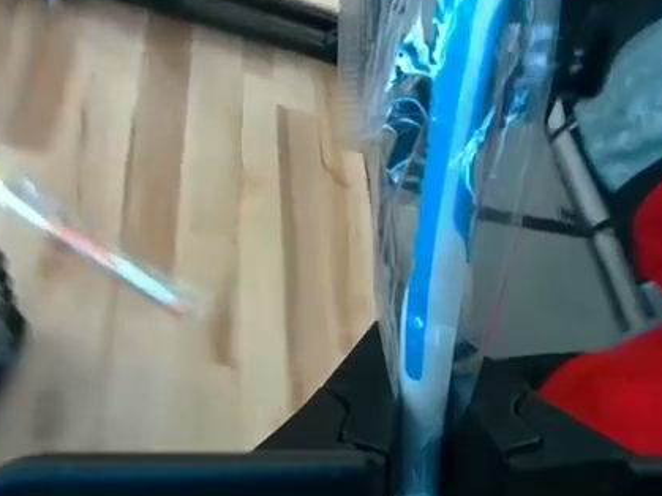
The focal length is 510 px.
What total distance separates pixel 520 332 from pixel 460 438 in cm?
170.9

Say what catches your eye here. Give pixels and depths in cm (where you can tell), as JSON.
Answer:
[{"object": "wrapped blue toothbrush", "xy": [416, 427], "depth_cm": 7.1}, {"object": "clear wrapper", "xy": [440, 214]}]

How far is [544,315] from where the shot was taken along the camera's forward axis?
68.01 inches

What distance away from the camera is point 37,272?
36.2 cm

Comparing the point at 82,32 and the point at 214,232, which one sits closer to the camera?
the point at 214,232

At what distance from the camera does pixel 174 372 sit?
361 mm

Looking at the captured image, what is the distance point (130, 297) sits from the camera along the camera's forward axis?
37.8 cm

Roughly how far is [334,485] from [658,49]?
8.208ft

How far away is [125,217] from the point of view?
0.41m

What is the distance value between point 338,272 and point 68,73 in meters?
0.29

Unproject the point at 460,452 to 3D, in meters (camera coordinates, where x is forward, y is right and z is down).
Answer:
(0.071, 0.018, 0.029)

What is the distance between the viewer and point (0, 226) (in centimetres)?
37.0

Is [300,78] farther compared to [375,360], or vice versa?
[300,78]

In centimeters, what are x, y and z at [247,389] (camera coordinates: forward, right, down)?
(37.4, -6.1, 10.3)

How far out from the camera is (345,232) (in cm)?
48.5

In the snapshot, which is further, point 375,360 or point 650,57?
point 650,57

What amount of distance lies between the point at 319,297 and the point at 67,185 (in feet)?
0.71

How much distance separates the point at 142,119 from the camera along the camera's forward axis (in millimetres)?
464
